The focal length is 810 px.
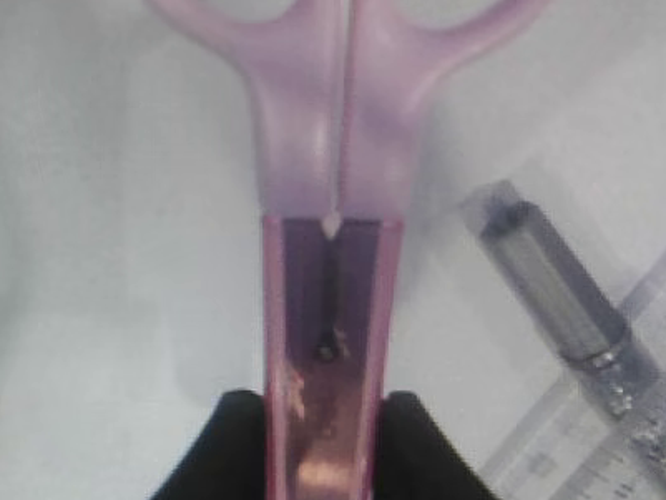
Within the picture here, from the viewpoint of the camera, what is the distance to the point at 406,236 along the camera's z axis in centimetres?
15.6

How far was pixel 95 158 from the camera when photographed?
0.148 m

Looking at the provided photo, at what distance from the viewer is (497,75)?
0.479 feet

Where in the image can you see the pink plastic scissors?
[328, 281]

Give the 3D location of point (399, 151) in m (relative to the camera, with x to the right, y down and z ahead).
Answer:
(0.012, -0.018, 0.149)

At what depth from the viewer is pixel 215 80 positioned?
14.4cm

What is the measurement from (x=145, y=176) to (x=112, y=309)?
0.028 metres

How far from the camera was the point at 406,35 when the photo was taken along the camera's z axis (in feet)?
0.464

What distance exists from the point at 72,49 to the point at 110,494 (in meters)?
0.093

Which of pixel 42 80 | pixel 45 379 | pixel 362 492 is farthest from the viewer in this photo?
pixel 45 379

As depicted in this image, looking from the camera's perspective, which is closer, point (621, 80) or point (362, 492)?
point (362, 492)

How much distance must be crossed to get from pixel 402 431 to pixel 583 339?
63mm

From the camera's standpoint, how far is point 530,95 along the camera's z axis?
0.148 metres

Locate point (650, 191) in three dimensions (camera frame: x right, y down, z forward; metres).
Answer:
(0.059, -0.011, 0.155)

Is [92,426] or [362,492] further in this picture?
[92,426]

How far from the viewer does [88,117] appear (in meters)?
0.145

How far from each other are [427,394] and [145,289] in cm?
6.1

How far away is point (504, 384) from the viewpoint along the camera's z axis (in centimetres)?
16.9
